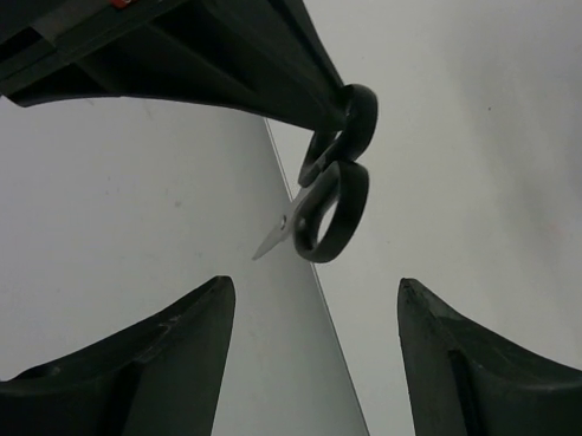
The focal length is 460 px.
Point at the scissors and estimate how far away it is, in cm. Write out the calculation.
Pixel: (332, 181)
Edge pixels: (299, 253), (375, 99)
Size in the image = √((375 - 299)² + (253 - 99)²) = 172 px
Physical size ≈ 5.9 cm
Depth = focal length × physical size / size in the image = 460 × 5.9 / 172 = 15.8 cm
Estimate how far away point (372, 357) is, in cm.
54.0
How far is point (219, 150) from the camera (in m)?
0.681
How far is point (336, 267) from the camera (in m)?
0.563
